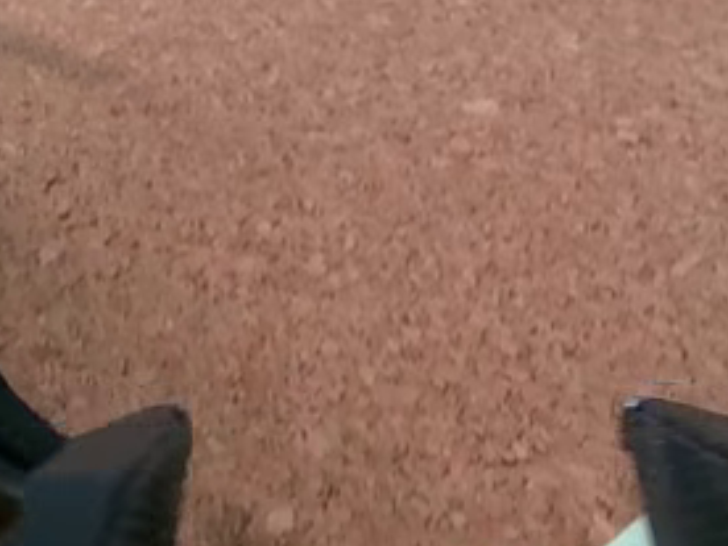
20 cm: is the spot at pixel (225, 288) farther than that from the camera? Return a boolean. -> False
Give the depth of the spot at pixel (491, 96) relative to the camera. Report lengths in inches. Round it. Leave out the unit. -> 7
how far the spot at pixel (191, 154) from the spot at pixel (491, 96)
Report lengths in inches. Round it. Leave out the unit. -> 2
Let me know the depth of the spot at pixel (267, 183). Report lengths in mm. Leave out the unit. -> 161
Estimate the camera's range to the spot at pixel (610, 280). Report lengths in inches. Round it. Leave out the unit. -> 6
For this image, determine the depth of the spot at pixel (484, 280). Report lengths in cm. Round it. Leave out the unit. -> 14
